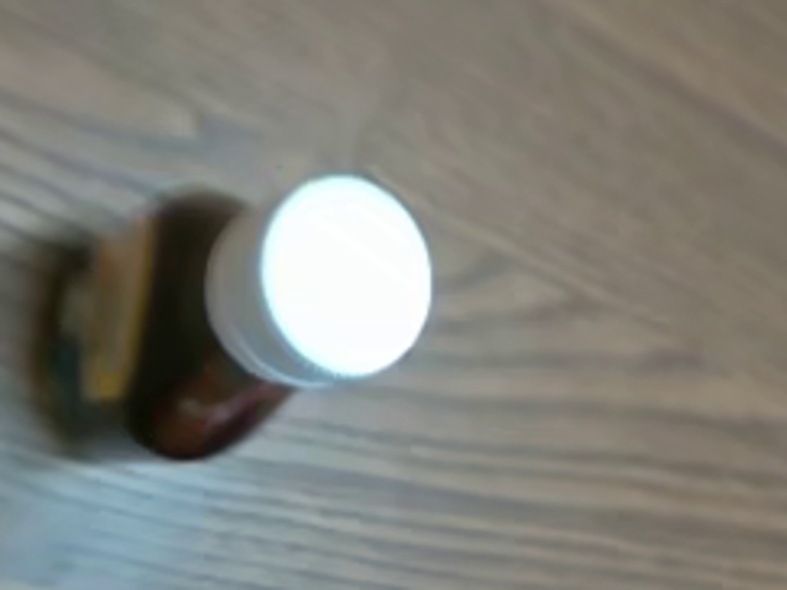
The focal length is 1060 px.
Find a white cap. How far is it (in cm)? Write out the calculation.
Position in the image: (319, 267)
Endpoints: (208, 280), (429, 280)
Size in the image = 429 - 208 = 221 px
Real size: about 3.3 cm
Depth = focal length * real size / size in the image = 1060 * 3.3 / 221 = 15.8 cm
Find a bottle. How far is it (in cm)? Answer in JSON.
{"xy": [238, 303], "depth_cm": 15.4}
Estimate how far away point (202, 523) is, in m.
0.256
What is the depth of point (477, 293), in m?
0.306
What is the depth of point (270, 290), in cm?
14.9
